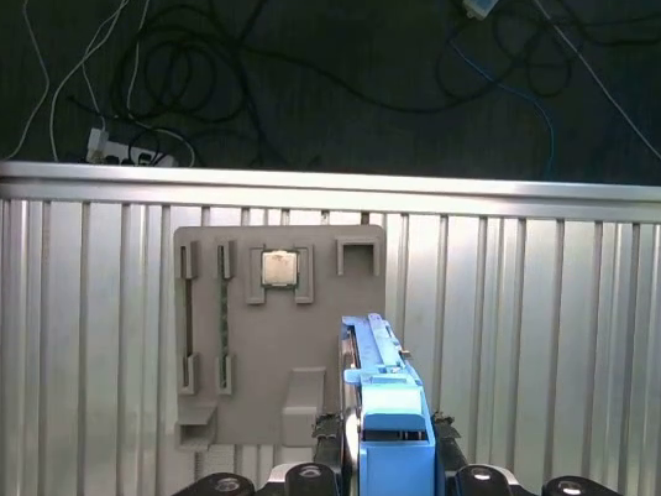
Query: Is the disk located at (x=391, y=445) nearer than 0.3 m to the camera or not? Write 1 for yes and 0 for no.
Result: 1
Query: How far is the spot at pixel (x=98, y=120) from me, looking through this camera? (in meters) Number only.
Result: 1.32
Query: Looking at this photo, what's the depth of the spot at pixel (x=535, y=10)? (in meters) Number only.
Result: 1.30
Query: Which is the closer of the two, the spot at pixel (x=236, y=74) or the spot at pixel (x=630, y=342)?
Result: spot at pixel (x=630, y=342)
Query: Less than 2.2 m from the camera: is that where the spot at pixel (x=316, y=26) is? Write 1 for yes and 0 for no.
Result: 1
